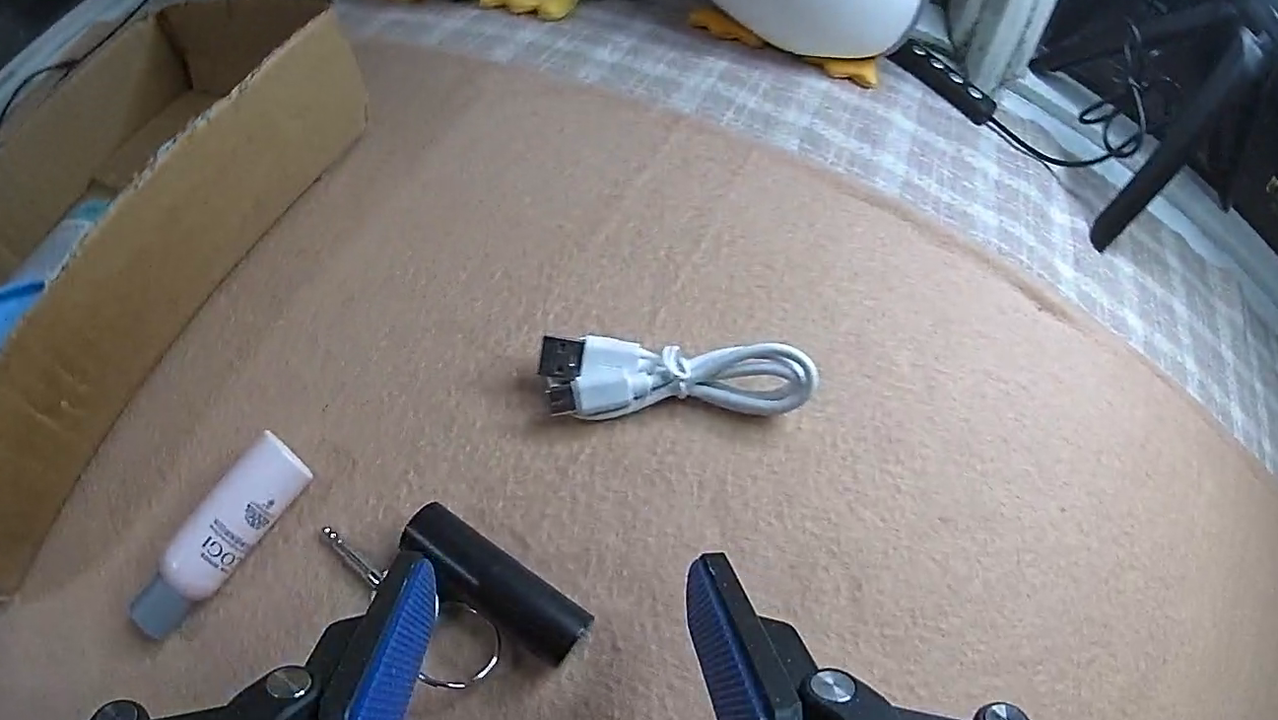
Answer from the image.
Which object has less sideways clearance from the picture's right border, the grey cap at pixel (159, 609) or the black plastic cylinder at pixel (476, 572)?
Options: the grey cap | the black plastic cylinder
the black plastic cylinder

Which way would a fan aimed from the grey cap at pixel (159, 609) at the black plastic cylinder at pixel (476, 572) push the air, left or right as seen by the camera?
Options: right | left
right

